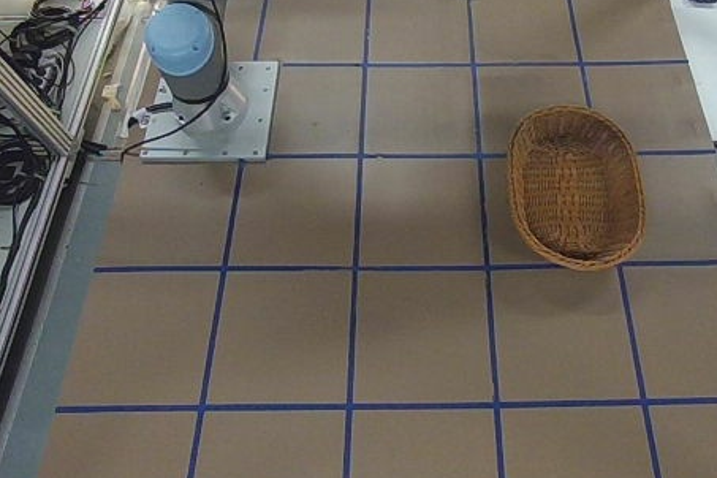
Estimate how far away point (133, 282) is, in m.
1.054
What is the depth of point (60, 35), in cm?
220.4
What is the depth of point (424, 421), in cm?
93.4
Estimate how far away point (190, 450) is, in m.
0.915
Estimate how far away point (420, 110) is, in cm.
124.1
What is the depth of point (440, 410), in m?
0.941
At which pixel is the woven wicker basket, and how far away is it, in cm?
(576, 182), 112.9 cm
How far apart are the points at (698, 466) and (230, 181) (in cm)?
95.1
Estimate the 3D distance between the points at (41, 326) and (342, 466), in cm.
141.4
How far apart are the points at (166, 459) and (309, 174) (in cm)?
54.5
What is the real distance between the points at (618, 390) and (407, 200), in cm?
49.6
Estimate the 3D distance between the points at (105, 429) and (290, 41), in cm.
85.1
